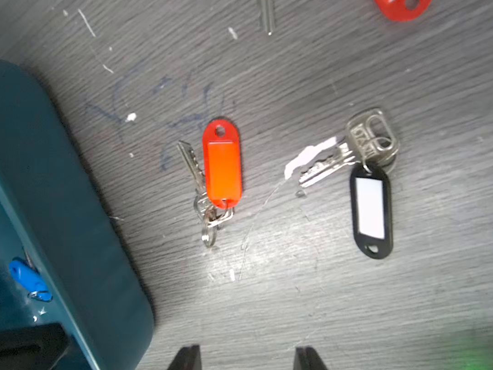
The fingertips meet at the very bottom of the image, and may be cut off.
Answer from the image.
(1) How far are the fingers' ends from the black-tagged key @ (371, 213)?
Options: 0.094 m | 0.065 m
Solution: 0.094 m
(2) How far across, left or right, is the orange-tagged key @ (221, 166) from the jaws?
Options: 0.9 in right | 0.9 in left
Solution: 0.9 in left
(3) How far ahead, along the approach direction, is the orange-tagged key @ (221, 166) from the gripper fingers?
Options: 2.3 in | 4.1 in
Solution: 4.1 in
